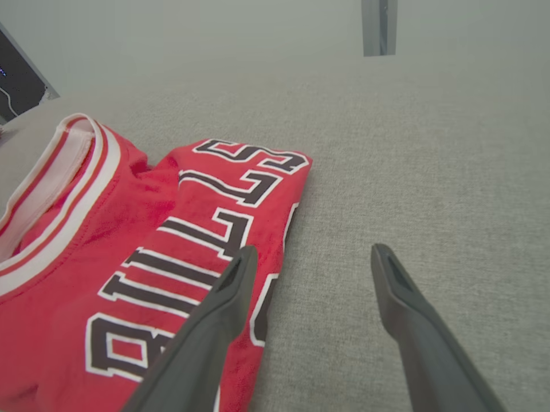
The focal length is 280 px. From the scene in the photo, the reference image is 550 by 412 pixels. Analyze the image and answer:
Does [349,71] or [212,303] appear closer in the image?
[212,303]

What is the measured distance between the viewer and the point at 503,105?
0.203 metres

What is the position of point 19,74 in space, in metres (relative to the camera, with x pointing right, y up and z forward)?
(-1.212, 0.626, 1.485)

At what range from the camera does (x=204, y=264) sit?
0.139 metres

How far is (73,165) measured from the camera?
22.7cm

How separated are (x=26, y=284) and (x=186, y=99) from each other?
0.807ft

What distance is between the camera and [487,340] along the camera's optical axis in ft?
0.351

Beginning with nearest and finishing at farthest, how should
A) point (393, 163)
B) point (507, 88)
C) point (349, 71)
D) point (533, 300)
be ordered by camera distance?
point (533, 300), point (393, 163), point (507, 88), point (349, 71)

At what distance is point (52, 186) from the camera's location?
0.729ft

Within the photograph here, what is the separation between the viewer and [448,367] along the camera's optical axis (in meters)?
0.056

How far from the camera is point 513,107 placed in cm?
19.9

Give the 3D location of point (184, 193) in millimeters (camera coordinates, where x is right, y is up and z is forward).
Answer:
(-48, 6, 157)

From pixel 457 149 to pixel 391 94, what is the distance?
9.2 centimetres

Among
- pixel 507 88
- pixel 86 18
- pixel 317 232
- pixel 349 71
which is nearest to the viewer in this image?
pixel 317 232

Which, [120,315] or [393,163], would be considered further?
[393,163]

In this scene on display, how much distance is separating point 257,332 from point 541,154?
20.3cm

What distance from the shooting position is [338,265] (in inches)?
5.82

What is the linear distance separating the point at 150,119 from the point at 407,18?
1.707 ft

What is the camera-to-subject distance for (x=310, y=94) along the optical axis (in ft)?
0.925

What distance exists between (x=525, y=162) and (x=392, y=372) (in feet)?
0.505

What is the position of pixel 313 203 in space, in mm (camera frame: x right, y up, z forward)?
(25, 1, 179)

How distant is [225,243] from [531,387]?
0.146 meters

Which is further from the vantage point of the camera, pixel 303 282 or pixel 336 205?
pixel 336 205
